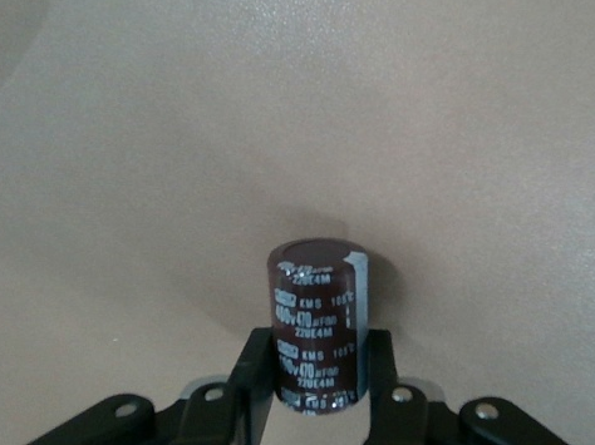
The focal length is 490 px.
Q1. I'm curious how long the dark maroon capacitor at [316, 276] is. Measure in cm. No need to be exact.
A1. roughly 5 cm

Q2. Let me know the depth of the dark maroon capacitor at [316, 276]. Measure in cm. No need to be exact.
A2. roughly 13 cm

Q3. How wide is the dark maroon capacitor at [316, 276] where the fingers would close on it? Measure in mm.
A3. roughly 28 mm

